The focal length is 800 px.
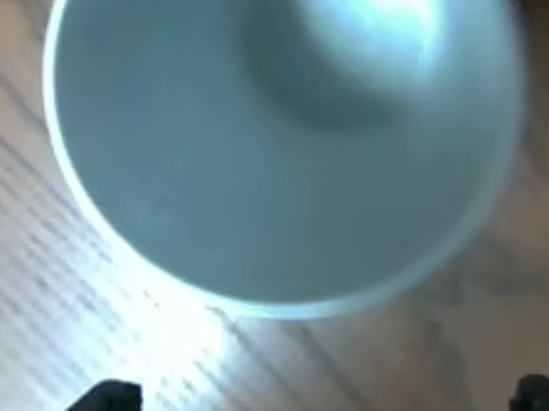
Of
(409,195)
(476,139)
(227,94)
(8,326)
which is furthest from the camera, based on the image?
(8,326)

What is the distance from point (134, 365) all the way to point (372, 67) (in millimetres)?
115

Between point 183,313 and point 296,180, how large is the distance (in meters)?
0.069

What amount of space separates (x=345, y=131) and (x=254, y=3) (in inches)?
1.61

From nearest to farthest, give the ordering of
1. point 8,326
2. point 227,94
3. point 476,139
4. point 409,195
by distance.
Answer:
point 476,139, point 409,195, point 227,94, point 8,326

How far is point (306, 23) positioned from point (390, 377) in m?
0.103

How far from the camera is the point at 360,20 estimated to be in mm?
202

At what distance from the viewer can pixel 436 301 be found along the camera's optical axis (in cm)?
22.2

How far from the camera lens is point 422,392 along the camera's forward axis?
23.1 centimetres

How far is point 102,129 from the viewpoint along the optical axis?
0.501ft

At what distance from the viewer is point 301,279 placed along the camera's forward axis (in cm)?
14.6

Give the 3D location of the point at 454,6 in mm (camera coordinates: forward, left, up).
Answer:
(187, -43, 48)

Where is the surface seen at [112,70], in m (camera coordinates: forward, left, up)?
(0.155, 0.031, 0.026)

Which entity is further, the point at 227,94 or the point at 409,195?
the point at 227,94

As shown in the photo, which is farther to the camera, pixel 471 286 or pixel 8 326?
pixel 8 326

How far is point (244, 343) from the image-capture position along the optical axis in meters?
0.237

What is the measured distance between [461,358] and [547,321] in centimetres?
2.6

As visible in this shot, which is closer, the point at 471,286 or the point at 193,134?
the point at 193,134

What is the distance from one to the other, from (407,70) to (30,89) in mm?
106

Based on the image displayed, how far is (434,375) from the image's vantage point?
9.00 inches

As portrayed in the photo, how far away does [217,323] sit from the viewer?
23.7 cm

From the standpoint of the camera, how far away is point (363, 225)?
0.164 meters

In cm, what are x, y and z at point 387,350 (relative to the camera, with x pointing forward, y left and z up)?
(22.9, -3.2, -4.1)
